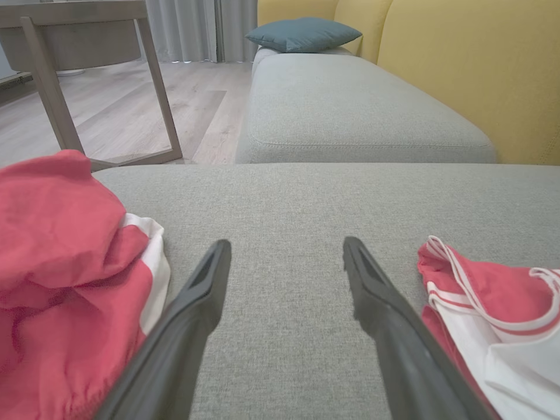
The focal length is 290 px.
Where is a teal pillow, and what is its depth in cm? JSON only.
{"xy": [300, 33], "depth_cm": 144.2}
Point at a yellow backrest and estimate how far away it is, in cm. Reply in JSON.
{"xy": [525, 76], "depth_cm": 56.2}
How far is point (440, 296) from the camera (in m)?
0.181
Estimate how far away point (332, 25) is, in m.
1.533
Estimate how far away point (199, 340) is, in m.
0.075
